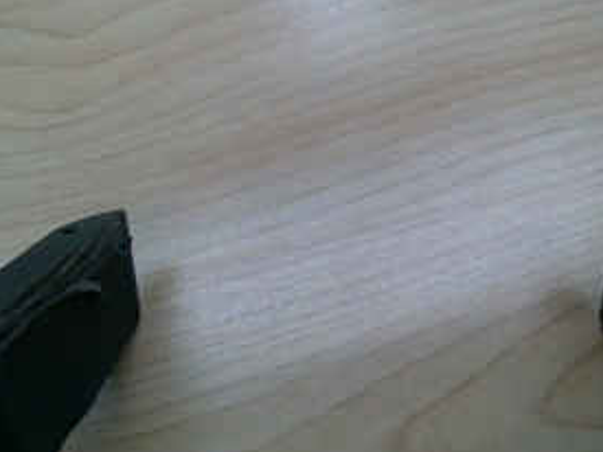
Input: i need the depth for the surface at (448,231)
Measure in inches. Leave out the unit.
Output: 4.0
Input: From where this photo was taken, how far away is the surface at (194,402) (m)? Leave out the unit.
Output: 0.091
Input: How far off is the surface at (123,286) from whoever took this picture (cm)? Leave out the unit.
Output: 8.1
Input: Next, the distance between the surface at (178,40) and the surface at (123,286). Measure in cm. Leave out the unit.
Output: 7.5
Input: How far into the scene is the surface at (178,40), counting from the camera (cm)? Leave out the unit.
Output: 12.7
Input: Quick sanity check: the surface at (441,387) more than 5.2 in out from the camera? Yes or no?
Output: No.
